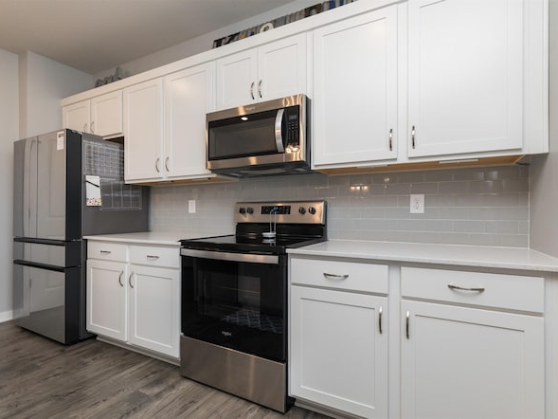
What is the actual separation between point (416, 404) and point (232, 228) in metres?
1.71

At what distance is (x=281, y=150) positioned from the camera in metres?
1.89

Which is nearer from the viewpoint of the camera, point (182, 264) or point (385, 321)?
point (385, 321)

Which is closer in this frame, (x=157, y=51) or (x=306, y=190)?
(x=306, y=190)

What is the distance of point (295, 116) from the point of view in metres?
1.86

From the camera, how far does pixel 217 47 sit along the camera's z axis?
2397 millimetres

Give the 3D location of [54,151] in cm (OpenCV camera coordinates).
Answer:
(-181, -47, 256)

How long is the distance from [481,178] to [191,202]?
2217 mm

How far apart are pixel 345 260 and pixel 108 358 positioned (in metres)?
1.94

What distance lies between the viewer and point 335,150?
5.98ft

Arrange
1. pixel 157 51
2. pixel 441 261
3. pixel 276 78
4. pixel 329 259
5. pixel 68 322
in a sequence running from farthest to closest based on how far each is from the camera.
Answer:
1. pixel 157 51
2. pixel 68 322
3. pixel 276 78
4. pixel 329 259
5. pixel 441 261

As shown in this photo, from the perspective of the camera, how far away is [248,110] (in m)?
2.02

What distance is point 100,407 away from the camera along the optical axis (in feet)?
5.66

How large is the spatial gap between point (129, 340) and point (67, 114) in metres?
2.34

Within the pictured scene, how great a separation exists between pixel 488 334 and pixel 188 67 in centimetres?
246

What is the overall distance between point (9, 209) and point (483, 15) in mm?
4082

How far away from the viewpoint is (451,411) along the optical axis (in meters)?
1.32

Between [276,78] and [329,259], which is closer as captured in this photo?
[329,259]

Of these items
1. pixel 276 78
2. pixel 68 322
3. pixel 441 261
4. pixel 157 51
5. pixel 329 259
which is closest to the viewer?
pixel 441 261

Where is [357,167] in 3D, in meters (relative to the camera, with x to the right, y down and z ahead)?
(0.46, -0.24, 1.81)

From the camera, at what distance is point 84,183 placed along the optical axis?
256 cm

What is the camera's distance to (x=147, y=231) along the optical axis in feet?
10.1

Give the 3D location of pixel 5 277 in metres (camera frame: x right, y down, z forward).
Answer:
(-2.66, 0.66, 3.09)
